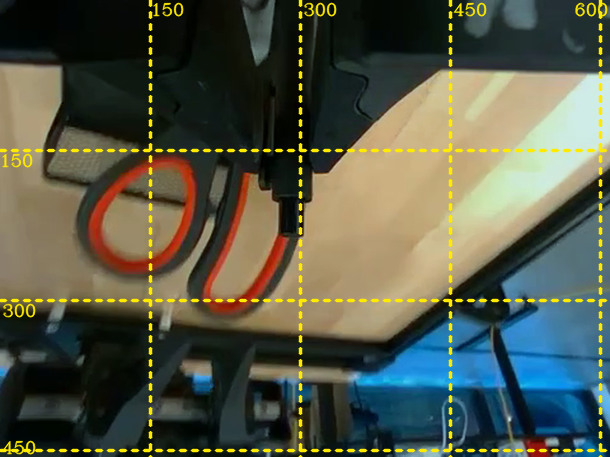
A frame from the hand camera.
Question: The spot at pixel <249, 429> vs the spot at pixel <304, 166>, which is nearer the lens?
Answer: spot at pixel <304, 166>

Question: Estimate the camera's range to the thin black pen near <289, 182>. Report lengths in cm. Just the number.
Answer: 9.9

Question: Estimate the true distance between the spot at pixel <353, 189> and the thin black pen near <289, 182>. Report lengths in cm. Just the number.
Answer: 23.5

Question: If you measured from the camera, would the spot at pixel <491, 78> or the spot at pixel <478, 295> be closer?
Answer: spot at pixel <491, 78>

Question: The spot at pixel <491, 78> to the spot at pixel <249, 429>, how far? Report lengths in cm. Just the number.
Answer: 29.5

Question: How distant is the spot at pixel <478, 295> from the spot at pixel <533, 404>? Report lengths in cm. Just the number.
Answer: 426.4

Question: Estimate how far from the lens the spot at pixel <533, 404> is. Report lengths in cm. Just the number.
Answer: 383.2

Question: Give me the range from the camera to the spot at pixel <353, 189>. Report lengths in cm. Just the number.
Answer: 32.9

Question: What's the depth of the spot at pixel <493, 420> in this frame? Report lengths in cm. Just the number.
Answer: 343.2

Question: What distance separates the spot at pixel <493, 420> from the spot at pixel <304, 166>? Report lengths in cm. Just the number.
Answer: 407.6

